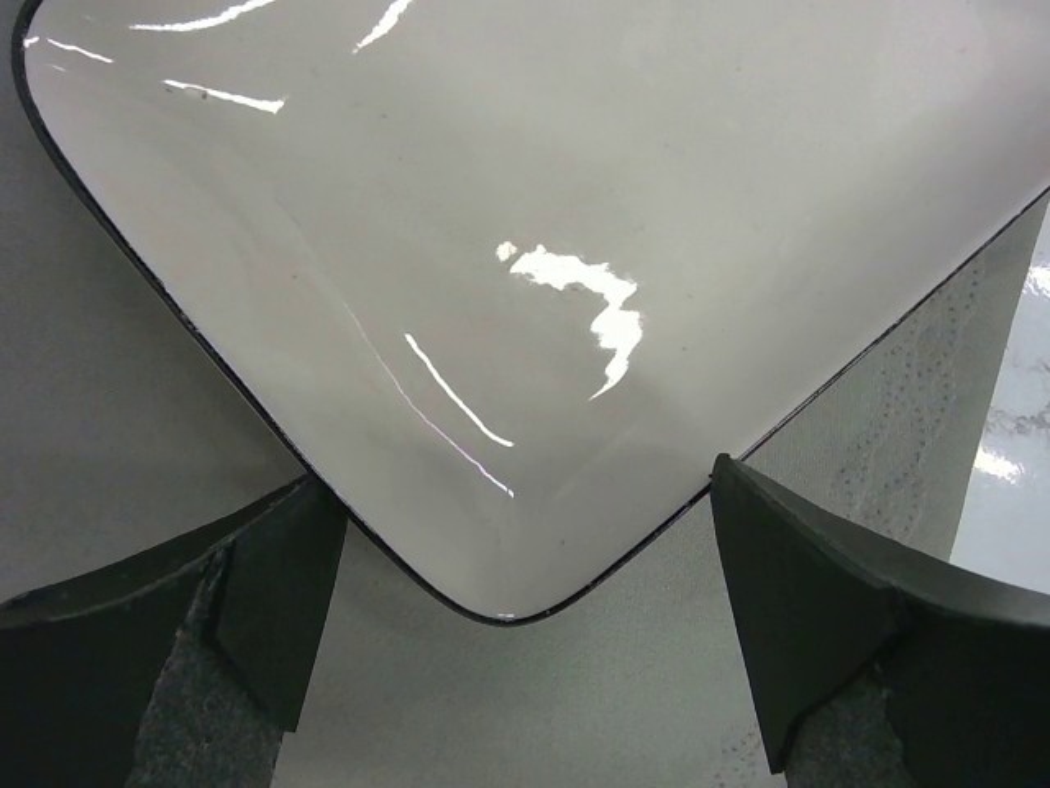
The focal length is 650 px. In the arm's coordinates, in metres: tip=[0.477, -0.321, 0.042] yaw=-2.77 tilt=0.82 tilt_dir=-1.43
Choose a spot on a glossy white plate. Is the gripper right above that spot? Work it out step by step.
Glossy white plate: at (522, 255)
Going straight down, the gripper lands at: (518, 468)
Error right in the image ≈ 0.001 m
Error up in the image ≈ 0.051 m
Image right, in the arm's axes = (cos(yaw), sin(yaw)) = (cos(-2.77), sin(-2.77)) = (-0.932, -0.363)
Image up, in the arm's axes = (-sin(yaw), cos(yaw)) = (0.363, -0.932)
Move = error right × image right + error up × image up = 0.001 × (-0.932, -0.363) + 0.051 × (0.363, -0.932) = (0.018, -0.048) m
New position = tip + move = (0.477, -0.321) + (0.018, -0.048) = (0.495, -0.369) m
Length of the move = √(0.018² + (-0.048)²) = 0.051 m
Lined up (within 0.02 m)? 0.051 ≥ 0.02, so no
